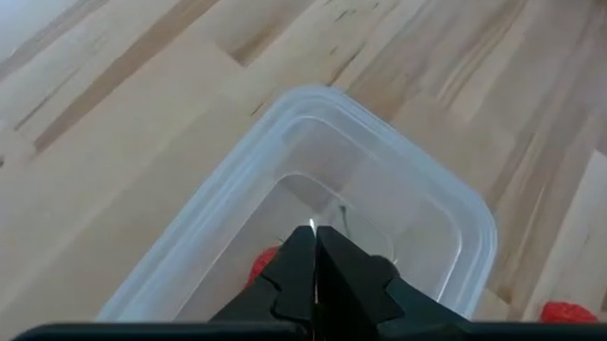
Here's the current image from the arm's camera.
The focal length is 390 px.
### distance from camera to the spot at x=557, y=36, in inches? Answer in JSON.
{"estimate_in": 12.7}

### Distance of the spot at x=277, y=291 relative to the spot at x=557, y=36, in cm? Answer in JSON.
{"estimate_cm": 35.8}

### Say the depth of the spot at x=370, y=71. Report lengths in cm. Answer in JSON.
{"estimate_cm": 26.2}

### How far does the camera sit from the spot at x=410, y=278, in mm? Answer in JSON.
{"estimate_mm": 222}

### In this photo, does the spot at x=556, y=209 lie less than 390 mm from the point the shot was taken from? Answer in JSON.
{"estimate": true}

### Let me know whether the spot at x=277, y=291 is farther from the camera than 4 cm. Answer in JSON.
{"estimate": true}

